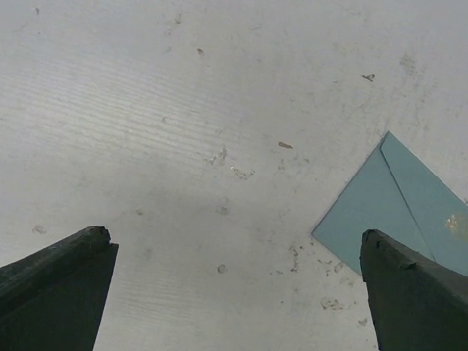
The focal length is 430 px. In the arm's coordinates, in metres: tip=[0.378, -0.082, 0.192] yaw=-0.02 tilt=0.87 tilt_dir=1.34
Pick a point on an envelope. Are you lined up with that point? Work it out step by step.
Envelope: pixel (396, 201)
Where the gripper would land if lowered straight down: (186, 202)
Error right in the image ≈ 0.180 m
Error up in the image ≈ 0.000 m
Image right, in the arm's axes = (cos(yaw), sin(yaw)) = (cos(-0.02), sin(-0.02)) = (1.000, -0.020)
Image up, in the arm's axes = (-sin(yaw), cos(yaw)) = (0.020, 1.000)
Move = error right × image right + error up × image up = 0.180 × (1.000, -0.020) + 0.000 × (0.020, 1.000) = (0.180, -0.004) m
Target = tip + move = (0.378, -0.082) + (0.180, -0.004) = (0.558, -0.086) m
Distance to move = √(0.180² + (-0.004)²) = 0.180 m
Lined up (within 0.02 m)? 0.180 ≥ 0.02, so no
